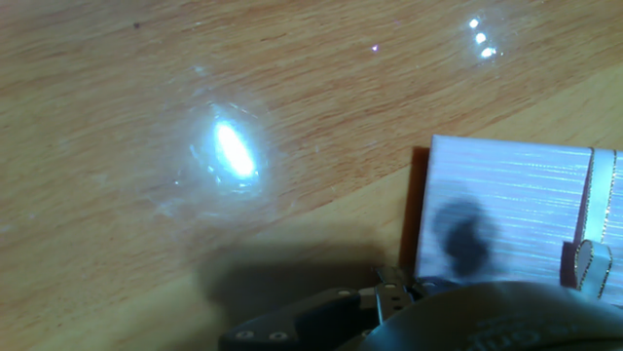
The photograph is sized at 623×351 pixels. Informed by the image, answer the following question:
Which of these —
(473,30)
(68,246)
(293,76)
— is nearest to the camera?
(68,246)

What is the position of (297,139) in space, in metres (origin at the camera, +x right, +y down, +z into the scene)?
(-0.011, -0.020, 0.235)

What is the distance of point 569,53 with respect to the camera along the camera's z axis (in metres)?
0.274

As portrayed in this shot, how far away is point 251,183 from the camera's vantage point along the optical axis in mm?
229

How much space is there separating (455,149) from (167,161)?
0.453 ft

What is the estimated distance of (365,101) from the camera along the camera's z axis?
0.803ft

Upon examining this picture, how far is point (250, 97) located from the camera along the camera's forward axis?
231mm

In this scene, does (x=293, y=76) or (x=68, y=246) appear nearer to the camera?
(x=68, y=246)

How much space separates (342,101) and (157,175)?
10.4 centimetres

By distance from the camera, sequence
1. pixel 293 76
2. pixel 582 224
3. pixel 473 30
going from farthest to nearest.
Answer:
1. pixel 473 30
2. pixel 293 76
3. pixel 582 224

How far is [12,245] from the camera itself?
204 mm

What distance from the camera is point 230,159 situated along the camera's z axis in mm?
227

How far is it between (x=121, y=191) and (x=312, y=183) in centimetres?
9.5

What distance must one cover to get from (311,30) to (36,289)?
18.6 centimetres

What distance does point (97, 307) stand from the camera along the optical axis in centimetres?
21.0

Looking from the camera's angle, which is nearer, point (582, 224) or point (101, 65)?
point (582, 224)

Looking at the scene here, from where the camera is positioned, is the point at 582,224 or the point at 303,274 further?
the point at 303,274

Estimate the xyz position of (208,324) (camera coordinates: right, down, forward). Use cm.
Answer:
(-5.4, 7.3, 22.0)

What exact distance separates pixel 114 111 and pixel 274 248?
0.343 ft

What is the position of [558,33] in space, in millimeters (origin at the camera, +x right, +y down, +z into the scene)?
(149, -89, 273)

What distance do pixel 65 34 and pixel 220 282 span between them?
5.61 inches

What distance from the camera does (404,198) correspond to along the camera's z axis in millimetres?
246

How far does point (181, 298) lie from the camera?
21.8 centimetres
